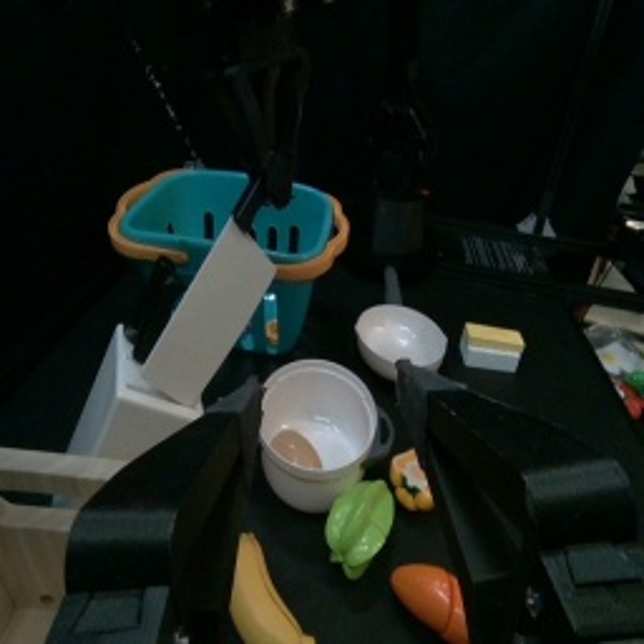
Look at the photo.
How much is the width of the white cup (cm)? Use a full sentence.
Answer:
To fit around the white cup, the fingers should spread 12.4 centimeters.
Given the white cup and the white bowl, return the one farther from the camera. Use a full sentence.
Answer:
Of the two, the white cup and the white bowl, the farther is the white bowl.
